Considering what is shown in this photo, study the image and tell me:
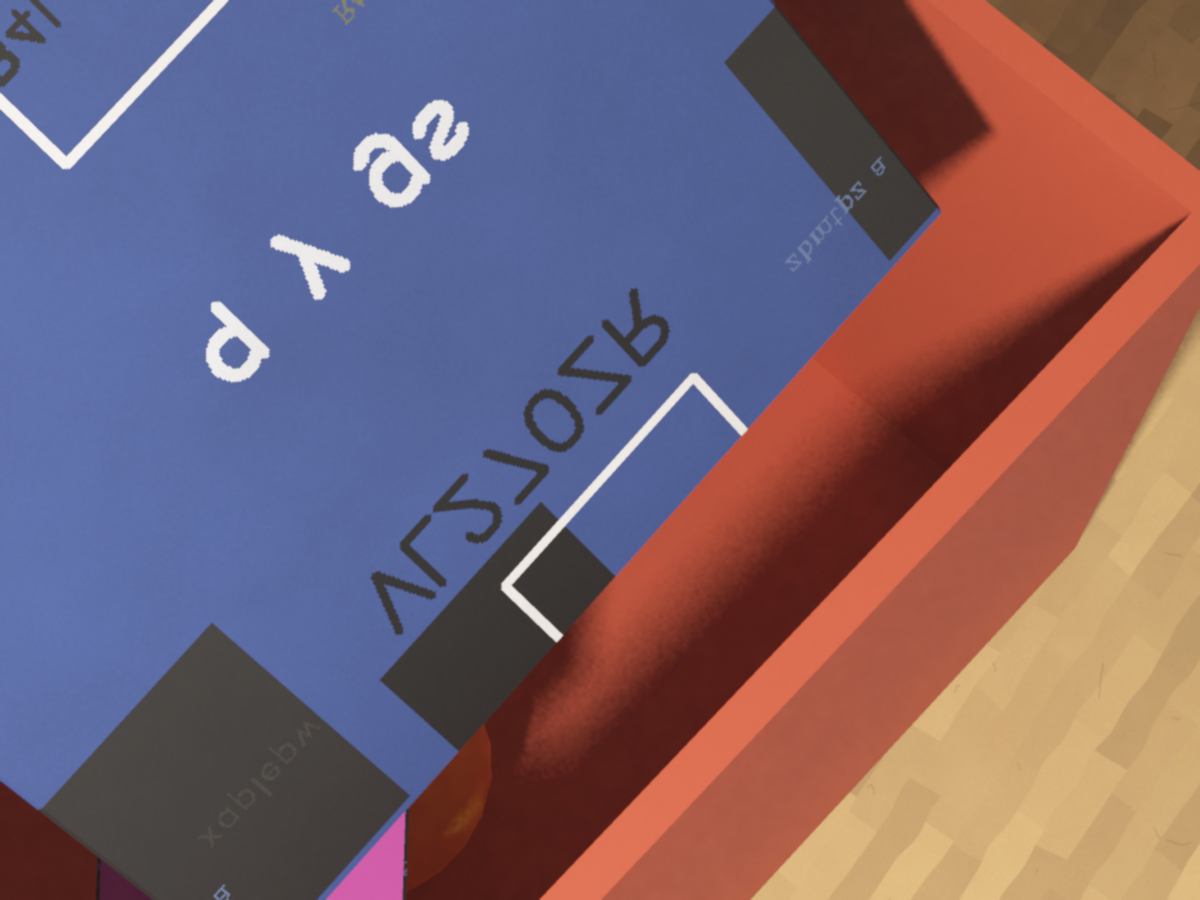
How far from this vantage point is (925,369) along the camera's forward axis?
75.3 cm

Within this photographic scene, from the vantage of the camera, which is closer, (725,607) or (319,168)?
(319,168)

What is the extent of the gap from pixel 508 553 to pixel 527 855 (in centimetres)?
22.1

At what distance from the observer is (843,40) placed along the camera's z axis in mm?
645

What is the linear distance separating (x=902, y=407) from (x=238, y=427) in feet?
0.994

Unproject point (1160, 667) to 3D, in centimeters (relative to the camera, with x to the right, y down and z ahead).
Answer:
(15.3, 5.9, 78.0)

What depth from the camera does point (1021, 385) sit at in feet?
2.343

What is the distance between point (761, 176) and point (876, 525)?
25.0 centimetres

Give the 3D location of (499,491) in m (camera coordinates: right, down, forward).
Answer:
(-0.019, 0.008, 0.550)

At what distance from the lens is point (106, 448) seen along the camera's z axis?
510mm

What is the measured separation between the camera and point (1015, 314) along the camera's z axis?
2.250ft

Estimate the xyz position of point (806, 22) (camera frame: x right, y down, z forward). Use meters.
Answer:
(0.047, -0.097, 0.652)

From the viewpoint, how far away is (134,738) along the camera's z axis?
0.530 meters

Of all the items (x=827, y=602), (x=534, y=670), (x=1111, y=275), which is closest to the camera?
(x=827, y=602)

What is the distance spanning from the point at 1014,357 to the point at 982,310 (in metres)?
0.016

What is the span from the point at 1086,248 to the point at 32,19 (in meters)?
0.254

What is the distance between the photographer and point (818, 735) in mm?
626

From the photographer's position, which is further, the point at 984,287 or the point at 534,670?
the point at 534,670

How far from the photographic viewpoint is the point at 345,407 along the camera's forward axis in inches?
20.86

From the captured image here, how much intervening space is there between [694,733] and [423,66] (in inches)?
11.71

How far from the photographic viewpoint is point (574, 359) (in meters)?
0.549

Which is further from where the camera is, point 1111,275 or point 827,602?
point 1111,275

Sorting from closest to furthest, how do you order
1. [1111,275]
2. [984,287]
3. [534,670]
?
[1111,275], [984,287], [534,670]
